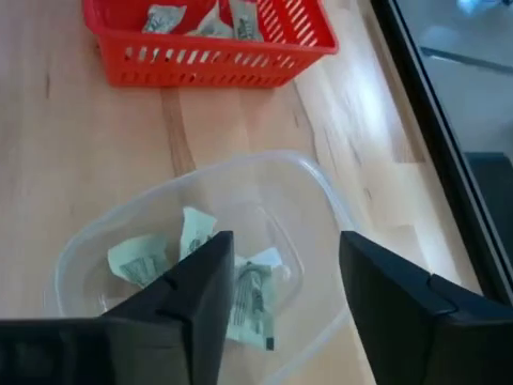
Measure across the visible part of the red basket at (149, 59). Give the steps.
Real span ≈ 14.3 cm
Opposite edges: (98, 43), (337, 43)
Span in the image = 337 - 98 = 239 px
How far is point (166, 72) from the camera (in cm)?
20.7
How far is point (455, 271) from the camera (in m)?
0.28
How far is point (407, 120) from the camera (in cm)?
32.3
